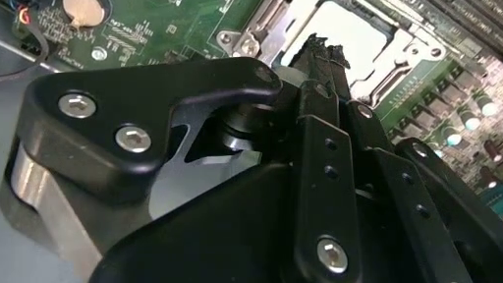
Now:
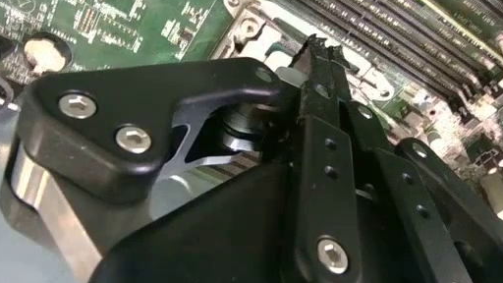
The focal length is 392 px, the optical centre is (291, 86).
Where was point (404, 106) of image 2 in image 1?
[455, 67]
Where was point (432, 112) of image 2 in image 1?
[484, 74]
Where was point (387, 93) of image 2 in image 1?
[439, 52]
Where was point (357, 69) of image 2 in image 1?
[409, 24]
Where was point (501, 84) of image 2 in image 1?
out of view
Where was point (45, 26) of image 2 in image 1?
out of view
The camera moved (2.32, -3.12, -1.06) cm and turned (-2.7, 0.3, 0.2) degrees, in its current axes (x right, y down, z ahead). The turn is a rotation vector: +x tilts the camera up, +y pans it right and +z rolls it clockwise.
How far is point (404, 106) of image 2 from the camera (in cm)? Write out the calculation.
Match in image 1: (455, 67)
Lens distortion: small
Corrected for the turn = (455, 67) rotated by (2.7, -0.3, -0.2) degrees = (453, 48)
Parallax in y = 48 - 106 = -58 px
Pixels from centre = 48 - 86 = -38 px
Depth = (focal length × move down - pixels from centre × move ahead) / parallax = (392 × (-3.12) - (-38) × (-1.06)) / (-58) = (-1223.04 - 40.28) / (-58) = -1263.32 / (-58) = 21.8 cm
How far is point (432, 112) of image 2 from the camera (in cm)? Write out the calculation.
Match in image 1: (484, 74)
Lens distortion: small
Corrected for the turn = (484, 74) rotated by (2.7, -0.3, -0.2) degrees = (482, 55)
Parallax in y = 55 - 112 = -57 px
Pixels from centre = 55 - 86 = -31 px
Depth = (focal length × move down - pixels from centre × move ahead) / parallax = (392 × (-3.12) - (-31) × (-1.06)) / (-57) = (-1223.04 - 32.86) / (-57) = -1255.9 / (-57) = 22.0 cm
